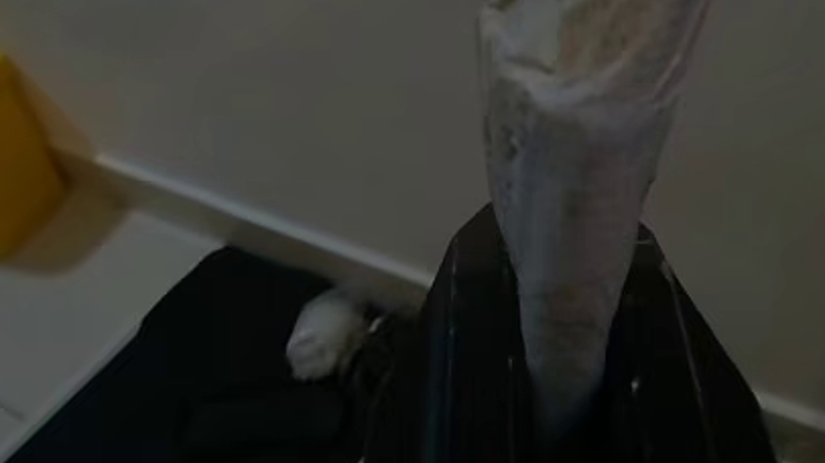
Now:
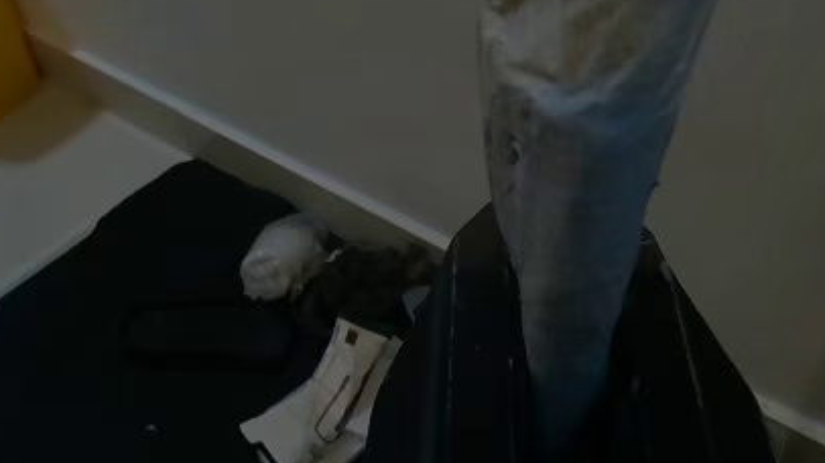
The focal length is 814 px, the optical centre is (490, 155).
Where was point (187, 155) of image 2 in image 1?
[219, 243]
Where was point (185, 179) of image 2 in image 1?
[219, 268]
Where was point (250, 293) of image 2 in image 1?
[299, 374]
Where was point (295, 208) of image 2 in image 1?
[332, 283]
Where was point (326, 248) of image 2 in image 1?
[366, 319]
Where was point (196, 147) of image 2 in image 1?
[226, 234]
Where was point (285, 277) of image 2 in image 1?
[331, 353]
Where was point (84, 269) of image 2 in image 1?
[134, 371]
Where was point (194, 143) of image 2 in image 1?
[224, 231]
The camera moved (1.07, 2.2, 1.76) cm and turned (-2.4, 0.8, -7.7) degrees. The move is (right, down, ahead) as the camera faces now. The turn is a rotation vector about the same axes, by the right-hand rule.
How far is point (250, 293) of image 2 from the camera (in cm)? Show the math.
Match in image 1: (299, 374)
Lens distortion: small
Corrected for the turn = (299, 374) rotated by (2.4, -0.8, 7.7) degrees = (264, 311)
Disparity in y = 311 − 293 = 18 px
Pixels from centre = 311 − 155 = 156 px
Depth = (focal length × move down − pixels from centre × move ahead) / disparity = (814 × 2.2 − 156 × 1.76) / 18 = (1790.8 − 274.56) / 18 = 1516.24 / 18 = 84.2 cm
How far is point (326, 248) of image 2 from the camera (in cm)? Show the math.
Match in image 1: (366, 319)
Lens distortion: small
Corrected for the turn = (366, 319) rotated by (2.4, -0.8, 7.7) degrees = (337, 266)
Disparity in y = 266 − 248 = 18 px
Pixels from centre = 266 − 155 = 111 px
Depth = (focal length × move down − pixels from centre × move ahead) / disparity = (814 × 2.2 − 111 × 1.76) / 18 = (1790.8 − 195.36) / 18 = 1595.44 / 18 = 88.6 cm
